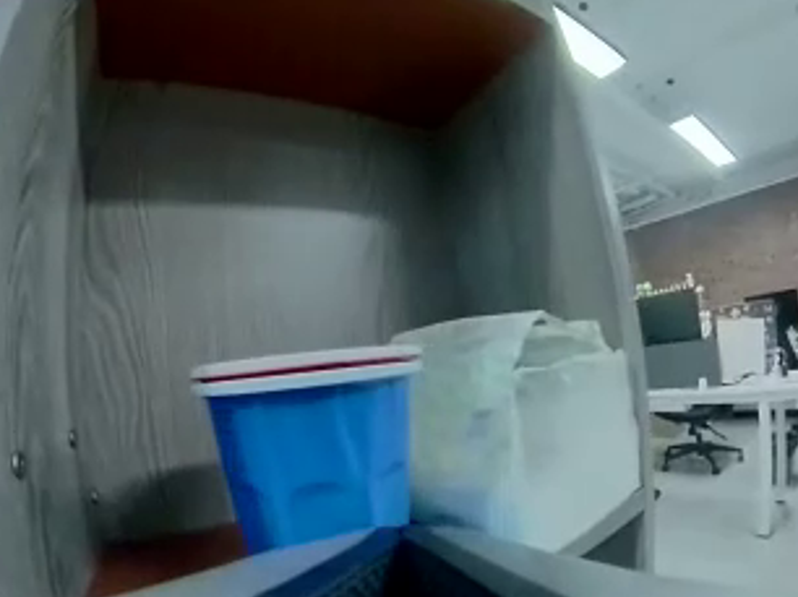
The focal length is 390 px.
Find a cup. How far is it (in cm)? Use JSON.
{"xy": [306, 444], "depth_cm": 10.2}
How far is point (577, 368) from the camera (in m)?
0.144
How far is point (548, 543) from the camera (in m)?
0.128
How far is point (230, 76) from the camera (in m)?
0.214
